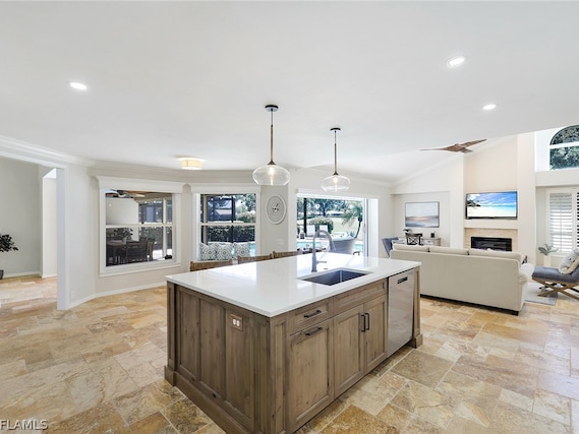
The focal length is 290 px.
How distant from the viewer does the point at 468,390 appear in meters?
2.22

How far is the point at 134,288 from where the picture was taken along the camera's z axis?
5.41 metres

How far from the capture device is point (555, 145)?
6.70m

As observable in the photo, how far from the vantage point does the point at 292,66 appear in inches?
69.2

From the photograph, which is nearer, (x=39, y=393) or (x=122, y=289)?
(x=39, y=393)

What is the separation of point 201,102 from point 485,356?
352 centimetres

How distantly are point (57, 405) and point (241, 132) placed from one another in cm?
282

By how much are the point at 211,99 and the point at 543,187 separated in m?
8.18

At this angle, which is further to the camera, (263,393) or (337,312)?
(337,312)

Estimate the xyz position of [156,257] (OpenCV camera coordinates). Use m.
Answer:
(-2.63, 0.81, 5.78)

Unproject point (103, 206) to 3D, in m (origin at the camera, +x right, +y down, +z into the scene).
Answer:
(-3.21, -0.17, 5.07)

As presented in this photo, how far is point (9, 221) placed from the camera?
6.65m

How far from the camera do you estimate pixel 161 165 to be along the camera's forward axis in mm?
5084

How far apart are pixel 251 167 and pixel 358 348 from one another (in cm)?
393

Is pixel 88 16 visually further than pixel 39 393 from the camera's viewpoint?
No

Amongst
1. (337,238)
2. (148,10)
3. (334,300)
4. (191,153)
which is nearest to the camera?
(148,10)

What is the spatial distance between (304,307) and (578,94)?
260 centimetres

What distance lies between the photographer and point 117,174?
5.16m

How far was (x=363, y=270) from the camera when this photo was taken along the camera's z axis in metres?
2.67

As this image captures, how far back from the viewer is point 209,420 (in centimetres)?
201

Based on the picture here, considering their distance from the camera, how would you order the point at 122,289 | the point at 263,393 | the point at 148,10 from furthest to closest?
the point at 122,289, the point at 263,393, the point at 148,10

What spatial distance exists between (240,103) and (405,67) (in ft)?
4.17

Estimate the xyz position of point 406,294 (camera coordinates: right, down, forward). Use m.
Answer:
(1.20, 0.79, 2.87)
